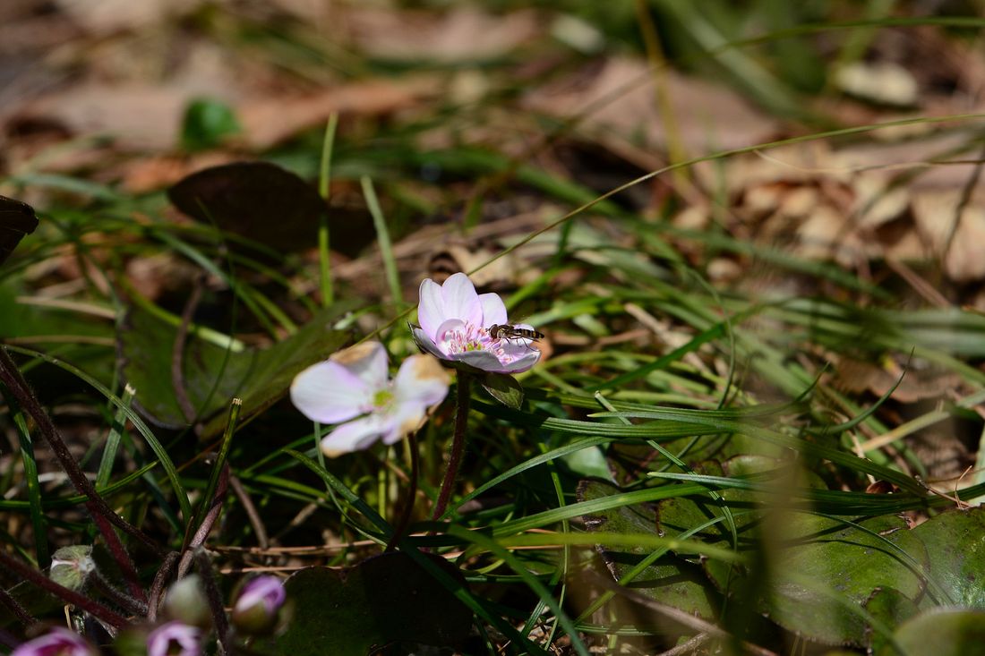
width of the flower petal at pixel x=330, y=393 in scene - 8 millimetres.
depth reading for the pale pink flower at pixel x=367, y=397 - 149 millimetres.
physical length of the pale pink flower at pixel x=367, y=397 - 21 millimetres.
